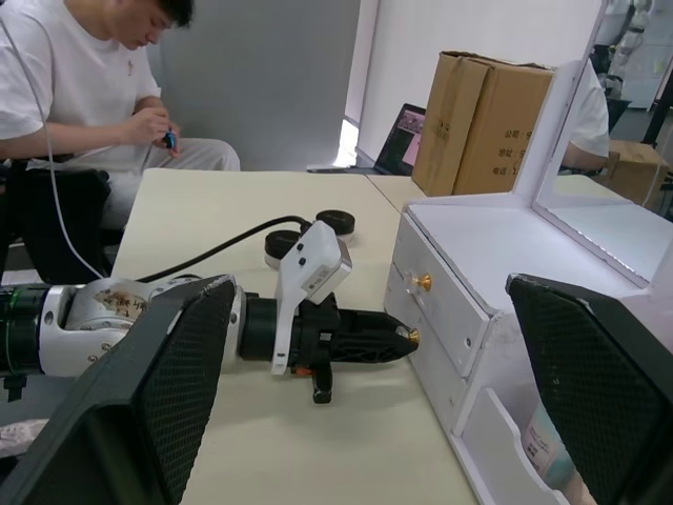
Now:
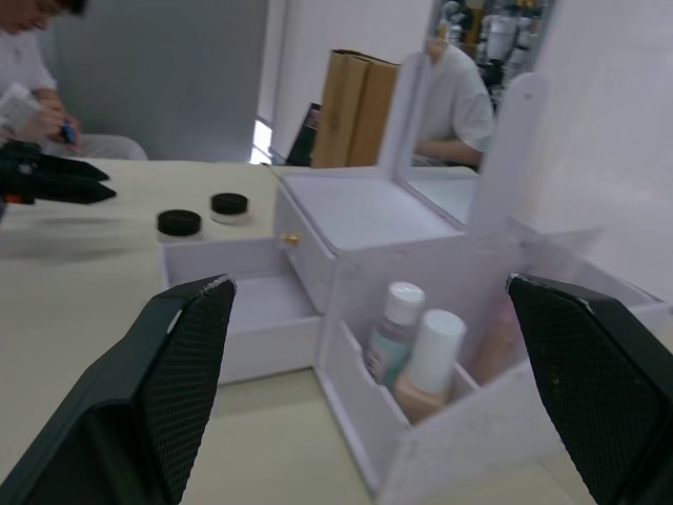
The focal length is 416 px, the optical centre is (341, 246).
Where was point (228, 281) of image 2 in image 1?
on the gripper
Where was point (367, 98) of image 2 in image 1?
[484, 105]
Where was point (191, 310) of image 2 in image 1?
on the gripper
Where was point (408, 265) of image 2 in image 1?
hidden
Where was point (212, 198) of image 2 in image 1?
[317, 216]
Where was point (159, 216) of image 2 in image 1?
[267, 236]
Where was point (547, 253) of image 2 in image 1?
out of view
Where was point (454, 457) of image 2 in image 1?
out of view
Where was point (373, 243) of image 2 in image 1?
hidden
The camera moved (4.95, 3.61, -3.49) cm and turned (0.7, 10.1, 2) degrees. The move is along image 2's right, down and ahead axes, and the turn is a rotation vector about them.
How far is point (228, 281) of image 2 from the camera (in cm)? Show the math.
Match in image 1: it moves with the camera, so can't triangulate
Depth by eye ~ 9.4 cm
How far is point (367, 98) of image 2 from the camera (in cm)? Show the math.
Match in image 1: (484, 105)
Lens distortion: small
Corrected for the turn = (484, 105) rotated by (-0.7, -10.1, -2) degrees = (401, 113)
Shift in x = 401 - 367 = 34 px
Pixels from centre = 401 - 341 = 60 px
Depth = (focal length * move right - pixels from centre * move ahead) / shift = (416 * 4.95 - 60 * (-3.49)) / 34 = (2059.2 - (-209.4)) / 34 = 2268.6 / 34 = 66.7 cm
